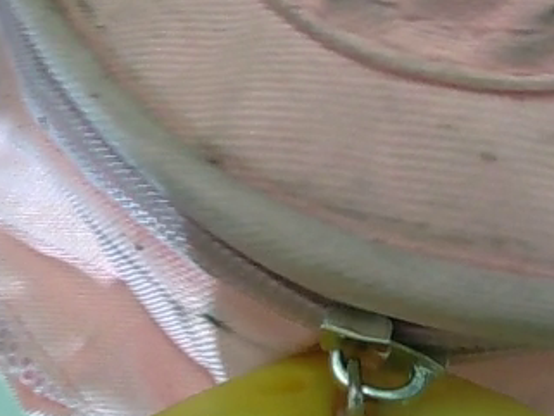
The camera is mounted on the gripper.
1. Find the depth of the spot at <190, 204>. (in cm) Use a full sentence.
The spot at <190, 204> lies at roughly 7.8 cm from the camera.
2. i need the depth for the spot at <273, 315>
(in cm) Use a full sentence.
Looking through the camera, the spot at <273, 315> is about 8.5 cm away.
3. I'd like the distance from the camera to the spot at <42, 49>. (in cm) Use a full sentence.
By my estimate, the spot at <42, 49> is 9.0 cm from the camera.
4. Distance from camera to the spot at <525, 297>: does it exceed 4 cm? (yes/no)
Yes
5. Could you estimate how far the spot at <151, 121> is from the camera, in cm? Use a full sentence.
Seen from the camera, the spot at <151, 121> lies at a depth of 8.1 cm.
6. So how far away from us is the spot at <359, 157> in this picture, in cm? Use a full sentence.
From where the picture was taken, the spot at <359, 157> is about 7.4 cm away.
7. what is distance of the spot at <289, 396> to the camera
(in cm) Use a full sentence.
The camera is separated from the spot at <289, 396> by 8.0 cm.
